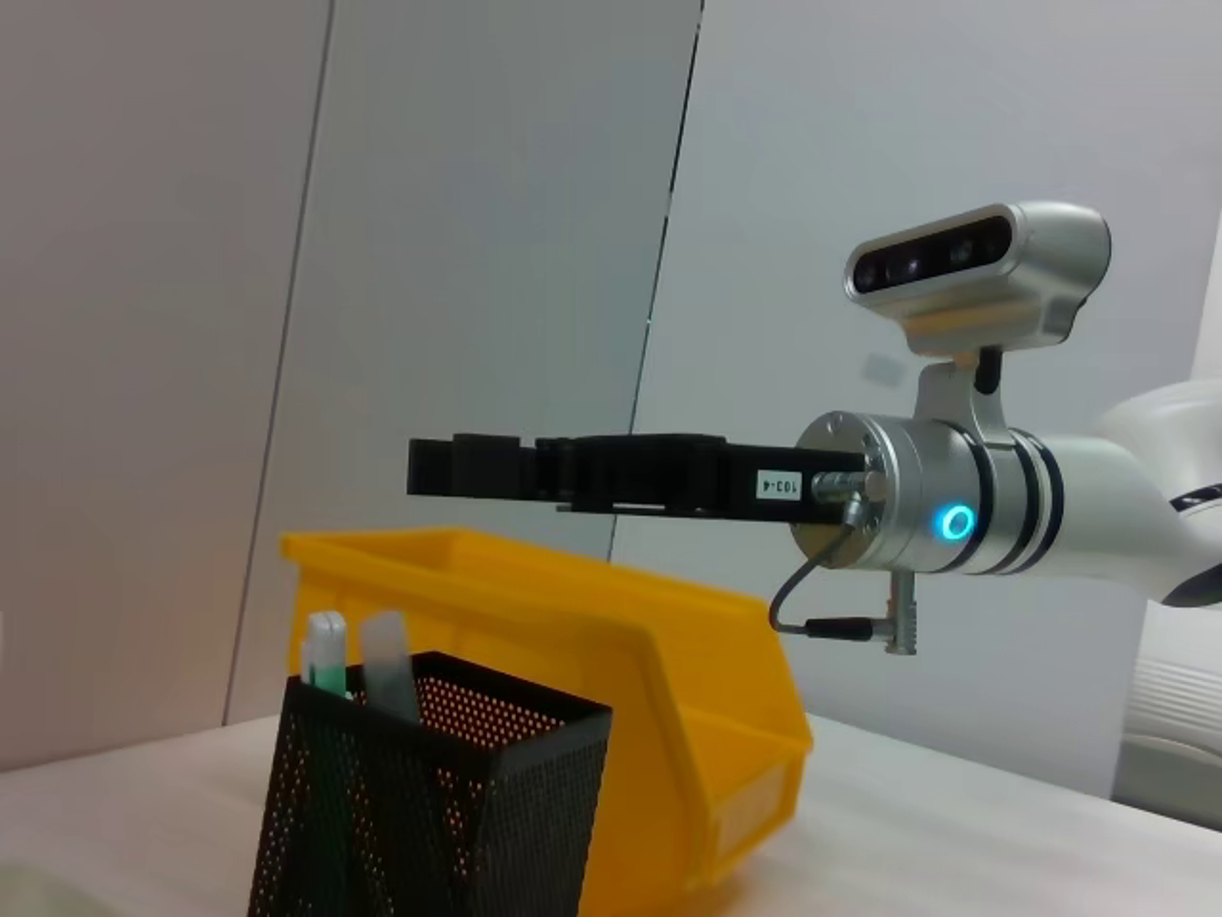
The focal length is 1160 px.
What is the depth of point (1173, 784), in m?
2.43
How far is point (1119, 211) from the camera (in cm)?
82.3
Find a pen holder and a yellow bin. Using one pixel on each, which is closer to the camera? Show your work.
Pen holder: at (455, 812), depth ≈ 30.7 cm
Yellow bin: at (711, 734), depth ≈ 56.4 cm
Depths: 30.7 < 56.4
Answer: pen holder
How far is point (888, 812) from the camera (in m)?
0.68
